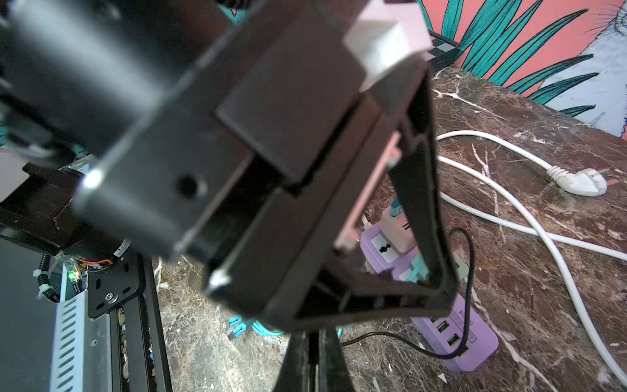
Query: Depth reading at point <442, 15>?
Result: Roughly 48.4 cm
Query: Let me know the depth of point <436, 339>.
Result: Roughly 21.4 cm
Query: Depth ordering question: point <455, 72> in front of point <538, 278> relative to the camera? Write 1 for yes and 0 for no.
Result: 0
